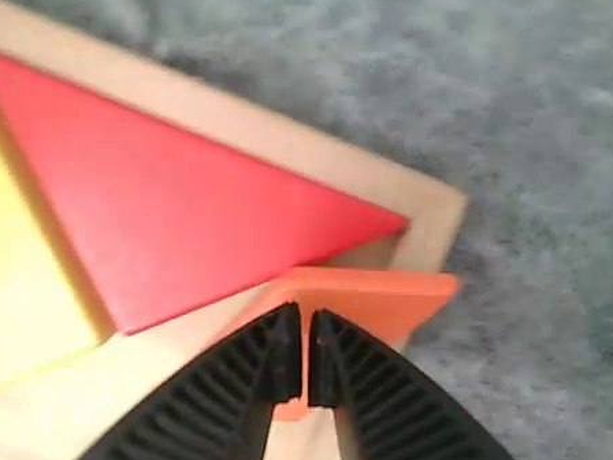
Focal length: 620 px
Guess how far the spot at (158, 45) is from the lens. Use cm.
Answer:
13.6cm
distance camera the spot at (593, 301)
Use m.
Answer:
0.144m
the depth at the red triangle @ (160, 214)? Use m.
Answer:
0.135m
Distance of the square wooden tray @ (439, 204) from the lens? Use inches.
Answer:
5.2in
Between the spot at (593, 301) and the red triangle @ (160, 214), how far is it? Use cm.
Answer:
10.1cm
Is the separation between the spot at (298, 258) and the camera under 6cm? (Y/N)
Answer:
N
